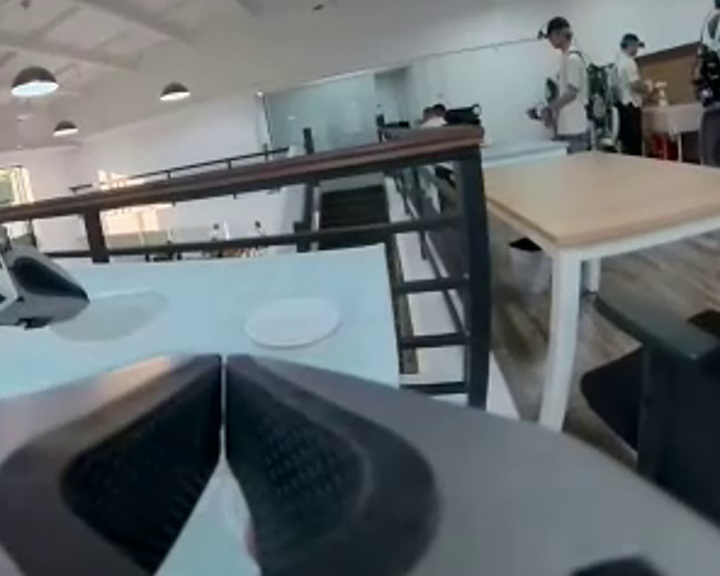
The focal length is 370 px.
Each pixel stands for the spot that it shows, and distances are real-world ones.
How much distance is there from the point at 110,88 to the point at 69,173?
1.730m

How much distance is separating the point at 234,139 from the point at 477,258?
16.746ft

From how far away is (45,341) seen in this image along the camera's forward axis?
0.528 meters

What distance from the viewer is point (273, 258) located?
3.012 ft

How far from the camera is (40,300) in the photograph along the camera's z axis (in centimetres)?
25.8

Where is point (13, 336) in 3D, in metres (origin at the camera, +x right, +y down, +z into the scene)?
(-0.646, 0.150, 0.532)

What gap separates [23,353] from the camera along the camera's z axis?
0.485m

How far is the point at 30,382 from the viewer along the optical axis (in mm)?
421

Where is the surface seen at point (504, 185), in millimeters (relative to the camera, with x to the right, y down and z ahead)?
(575, -363, 1453)

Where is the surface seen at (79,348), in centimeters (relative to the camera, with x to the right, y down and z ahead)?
(-45.4, 13.5, 52.0)

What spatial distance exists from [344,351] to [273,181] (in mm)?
623

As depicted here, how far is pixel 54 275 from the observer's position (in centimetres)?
29.0

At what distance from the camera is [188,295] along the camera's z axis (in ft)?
2.387

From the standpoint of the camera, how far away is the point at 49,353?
497 millimetres

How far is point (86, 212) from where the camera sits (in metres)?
1.029

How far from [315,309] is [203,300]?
243 millimetres
